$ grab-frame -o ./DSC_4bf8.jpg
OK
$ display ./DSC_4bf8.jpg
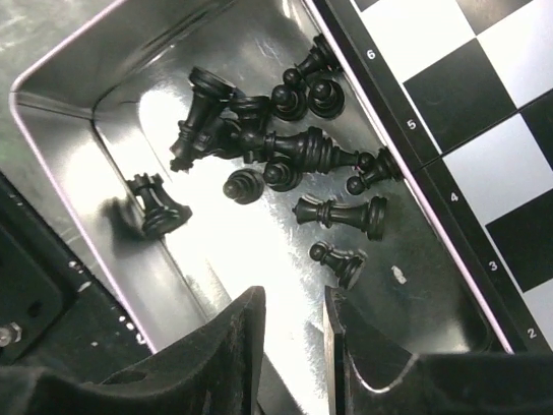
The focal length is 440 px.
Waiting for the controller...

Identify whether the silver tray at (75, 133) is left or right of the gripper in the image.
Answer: Left.
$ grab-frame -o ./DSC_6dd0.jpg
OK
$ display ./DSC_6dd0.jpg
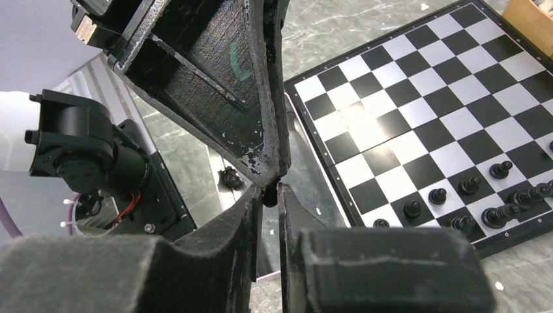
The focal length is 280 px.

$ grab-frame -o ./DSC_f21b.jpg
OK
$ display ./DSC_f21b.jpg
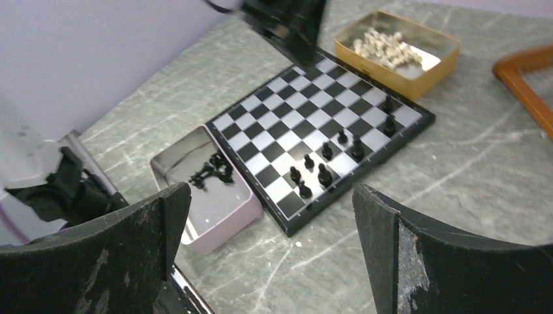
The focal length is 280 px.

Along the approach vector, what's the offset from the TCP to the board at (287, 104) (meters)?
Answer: 0.317 meters.
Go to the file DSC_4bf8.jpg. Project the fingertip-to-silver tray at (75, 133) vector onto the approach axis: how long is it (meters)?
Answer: 0.077 meters.
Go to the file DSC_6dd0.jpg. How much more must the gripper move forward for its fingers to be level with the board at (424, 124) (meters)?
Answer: 0.150 meters.
